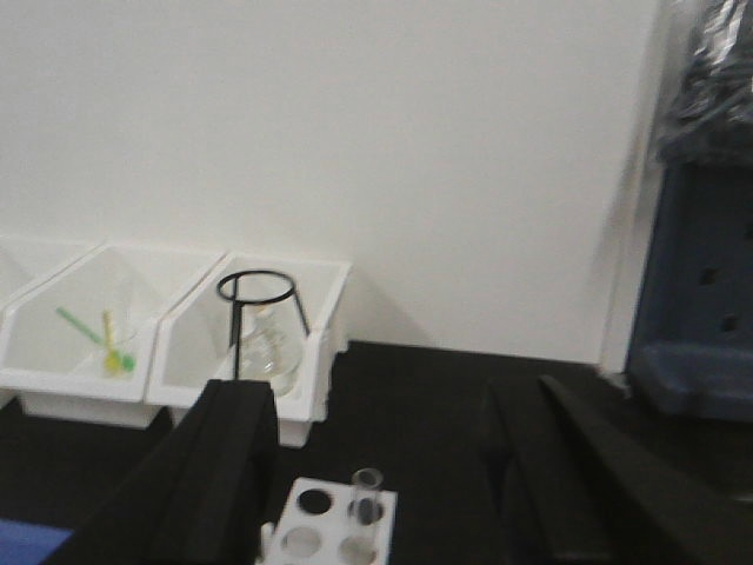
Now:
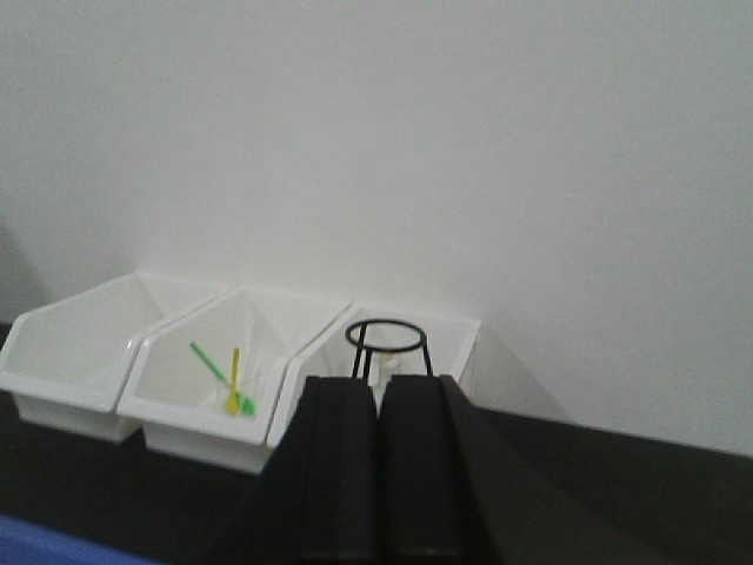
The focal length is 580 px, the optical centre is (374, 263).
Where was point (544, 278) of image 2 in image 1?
[404, 220]
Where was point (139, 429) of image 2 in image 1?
[14, 397]
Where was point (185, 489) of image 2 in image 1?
[68, 449]
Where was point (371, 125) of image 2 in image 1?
[227, 75]
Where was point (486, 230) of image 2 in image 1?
[349, 177]
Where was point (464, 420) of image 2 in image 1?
on the gripper
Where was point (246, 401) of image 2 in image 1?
[125, 358]
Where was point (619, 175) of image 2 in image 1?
[464, 123]
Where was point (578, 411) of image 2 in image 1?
[440, 335]
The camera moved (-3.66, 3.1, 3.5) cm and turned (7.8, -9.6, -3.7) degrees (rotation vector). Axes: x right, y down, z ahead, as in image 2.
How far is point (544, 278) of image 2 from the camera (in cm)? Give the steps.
In image 1: (404, 220)
Lens distortion: small
With the camera's turn undone = (404, 220) rotated by (-7.8, 9.6, 3.7) degrees = (503, 304)
Shift in x = 503 - 544 = -41 px
Pixels from centre = 503 - 374 = 129 px
Depth = (focal length * move right - pixels from centre * move ahead) / shift = (580 * (-3.66) - 129 * 3.5) / (-41) = (-2122.8 - 451.5) / (-41) = -2574.3 / (-41) = 62.8 cm
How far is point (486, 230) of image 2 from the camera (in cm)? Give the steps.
In image 1: (349, 177)
Lens distortion: small
With the camera's turn undone = (349, 177) rotated by (-7.8, 9.6, 3.7) degrees = (449, 258)
Shift in x = 449 - 486 = -37 px
Pixels from centre = 449 - 374 = 75 px
Depth = (focal length * move right - pixels from centre * move ahead) / shift = (580 * (-3.66) - 75 * 3.5) / (-37) = (-2122.8 - 262.5) / (-37) = -2385.3 / (-37) = 64.5 cm
